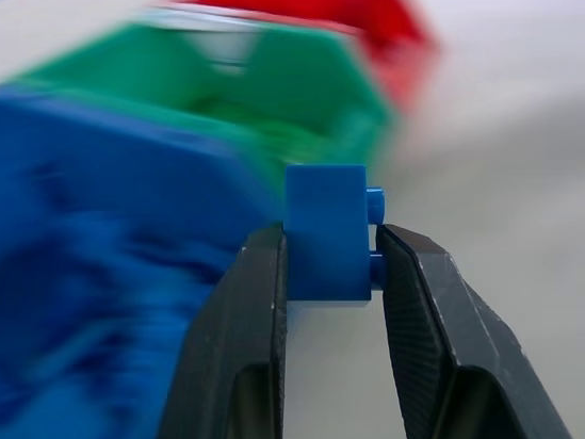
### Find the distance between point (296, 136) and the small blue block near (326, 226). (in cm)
roughly 17.6 cm

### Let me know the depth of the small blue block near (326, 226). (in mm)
That's 92 mm.

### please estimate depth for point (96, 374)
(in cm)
I'd estimate 16.5 cm.

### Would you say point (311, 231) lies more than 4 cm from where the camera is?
Yes

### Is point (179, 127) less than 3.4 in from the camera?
No

